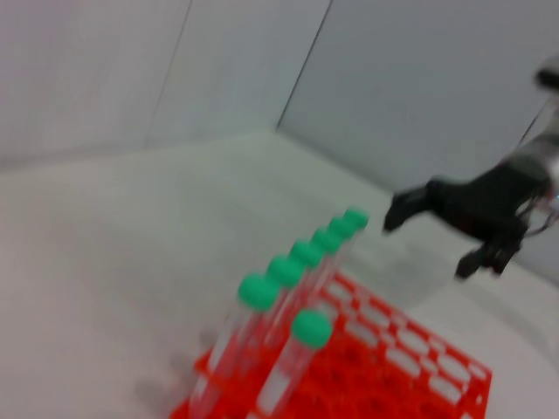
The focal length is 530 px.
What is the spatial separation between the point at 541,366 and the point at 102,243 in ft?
1.634

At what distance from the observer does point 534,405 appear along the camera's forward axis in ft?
1.750

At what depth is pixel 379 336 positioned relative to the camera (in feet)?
1.401

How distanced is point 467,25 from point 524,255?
15.17 inches

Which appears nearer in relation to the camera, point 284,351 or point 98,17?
point 284,351

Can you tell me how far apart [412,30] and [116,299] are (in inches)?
27.20

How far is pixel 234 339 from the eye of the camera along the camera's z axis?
0.973 ft

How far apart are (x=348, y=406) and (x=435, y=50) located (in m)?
0.698

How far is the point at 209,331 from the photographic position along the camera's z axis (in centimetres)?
41.7

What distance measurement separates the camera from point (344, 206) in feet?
2.589

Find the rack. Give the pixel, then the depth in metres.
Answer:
(410, 376), 0.429 metres

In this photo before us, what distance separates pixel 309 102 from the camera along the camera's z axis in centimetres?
97.6

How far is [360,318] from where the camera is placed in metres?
0.439

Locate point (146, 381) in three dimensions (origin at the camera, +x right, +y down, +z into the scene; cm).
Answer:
(-8.3, 11.0, 34.9)

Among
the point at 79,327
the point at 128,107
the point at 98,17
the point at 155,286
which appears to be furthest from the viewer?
the point at 128,107

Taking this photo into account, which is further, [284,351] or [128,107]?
[128,107]

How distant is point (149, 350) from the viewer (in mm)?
373

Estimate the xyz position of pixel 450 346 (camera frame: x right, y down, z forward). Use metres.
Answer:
(0.152, 0.116, 0.461)
